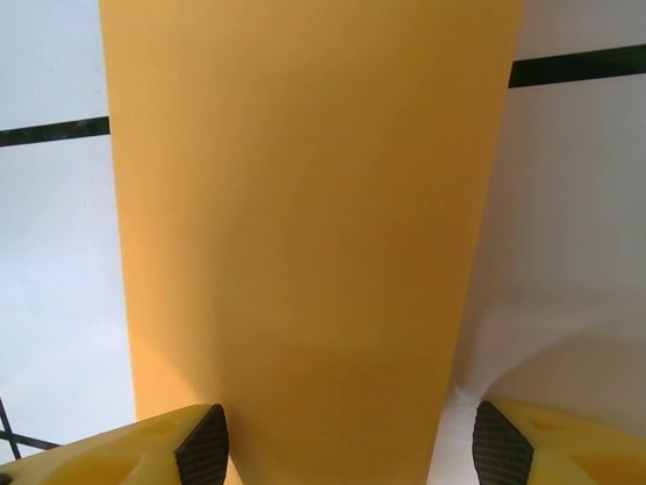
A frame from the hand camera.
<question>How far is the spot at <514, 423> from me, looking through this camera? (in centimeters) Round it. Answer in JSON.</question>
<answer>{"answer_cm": 7}</answer>
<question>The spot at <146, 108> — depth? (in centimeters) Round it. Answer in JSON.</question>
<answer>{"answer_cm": 10}</answer>
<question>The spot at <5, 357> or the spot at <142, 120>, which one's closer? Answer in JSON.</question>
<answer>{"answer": "spot at <142, 120>"}</answer>
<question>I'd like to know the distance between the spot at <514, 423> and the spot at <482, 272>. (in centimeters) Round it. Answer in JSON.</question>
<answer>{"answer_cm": 3}</answer>
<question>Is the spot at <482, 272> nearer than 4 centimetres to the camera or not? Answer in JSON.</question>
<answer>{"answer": false}</answer>
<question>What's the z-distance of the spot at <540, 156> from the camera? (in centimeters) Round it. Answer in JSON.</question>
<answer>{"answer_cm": 7}</answer>
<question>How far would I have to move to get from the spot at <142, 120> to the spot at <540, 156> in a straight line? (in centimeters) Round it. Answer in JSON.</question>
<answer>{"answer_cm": 8}</answer>
